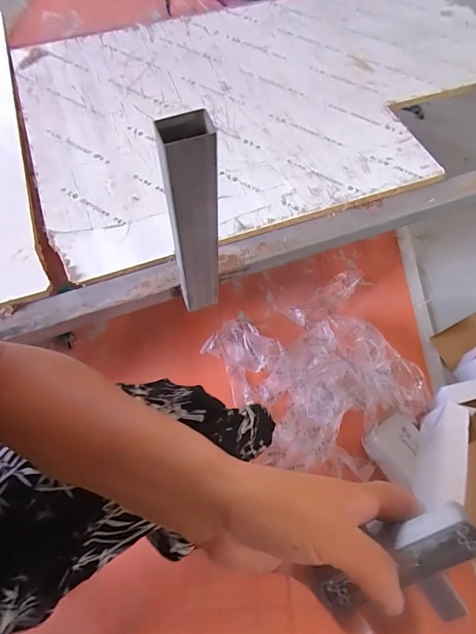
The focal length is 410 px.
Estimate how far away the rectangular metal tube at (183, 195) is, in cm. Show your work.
Edges: (183, 113), (212, 304)
Physical span ~ 28.0 cm
Apparent span = sqrt((212 - 183)**2 + (304 - 113)**2) = 193 px
Depth = focal length * physical span / apparent span = 410 * 28.0 / 193 = 59.5 cm
